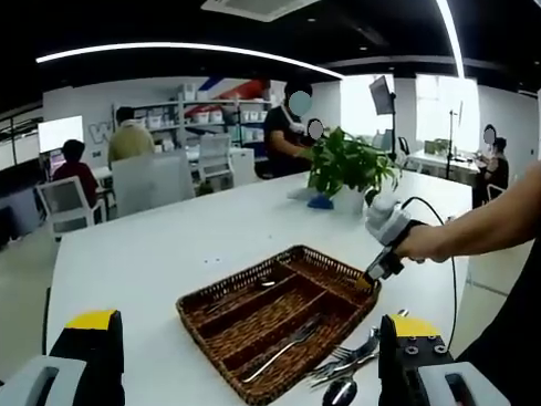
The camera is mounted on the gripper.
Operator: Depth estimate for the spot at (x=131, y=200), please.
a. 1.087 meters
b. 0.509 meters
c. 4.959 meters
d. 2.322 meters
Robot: a
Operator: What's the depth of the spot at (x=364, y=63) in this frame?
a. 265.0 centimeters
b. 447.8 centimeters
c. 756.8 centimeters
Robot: b
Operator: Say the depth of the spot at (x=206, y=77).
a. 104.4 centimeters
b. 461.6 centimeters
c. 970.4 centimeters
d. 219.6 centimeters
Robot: b
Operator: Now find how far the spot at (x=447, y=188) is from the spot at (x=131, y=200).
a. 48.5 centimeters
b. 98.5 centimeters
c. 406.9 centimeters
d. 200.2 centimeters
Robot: d
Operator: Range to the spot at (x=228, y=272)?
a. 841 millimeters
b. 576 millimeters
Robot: b
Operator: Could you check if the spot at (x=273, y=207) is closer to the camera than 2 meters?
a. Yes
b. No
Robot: a
